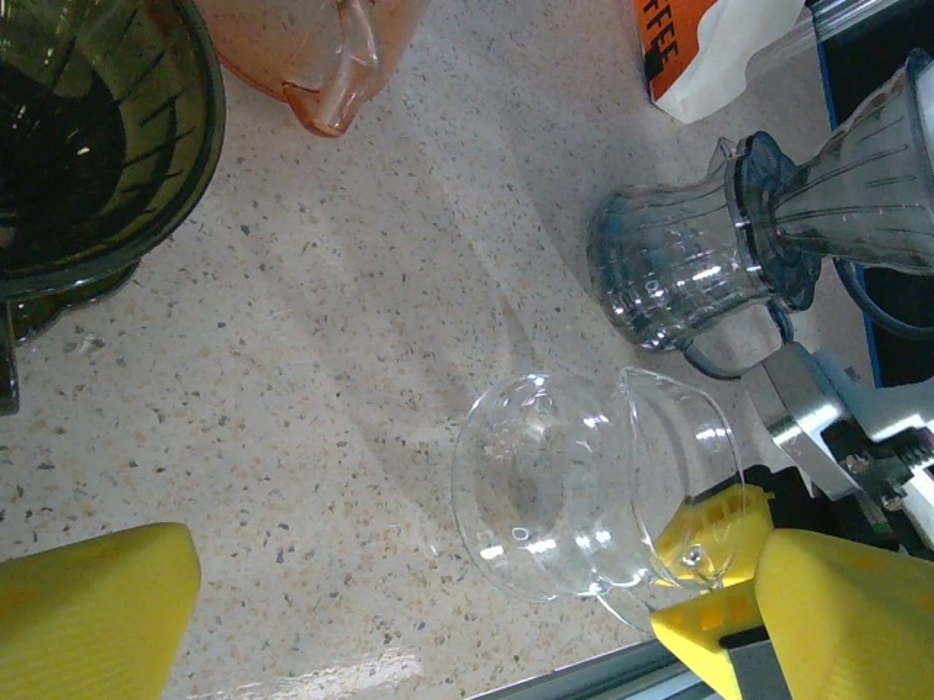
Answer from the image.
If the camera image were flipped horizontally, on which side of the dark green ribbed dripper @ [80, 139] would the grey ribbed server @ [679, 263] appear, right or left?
left
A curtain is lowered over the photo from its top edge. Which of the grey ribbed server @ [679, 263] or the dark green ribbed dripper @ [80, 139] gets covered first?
the dark green ribbed dripper
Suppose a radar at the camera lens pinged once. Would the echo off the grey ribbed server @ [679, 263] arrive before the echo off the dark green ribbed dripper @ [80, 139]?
no
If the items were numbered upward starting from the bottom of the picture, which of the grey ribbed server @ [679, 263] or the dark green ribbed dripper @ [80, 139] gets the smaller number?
the grey ribbed server
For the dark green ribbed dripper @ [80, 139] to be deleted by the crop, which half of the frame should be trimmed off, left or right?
left
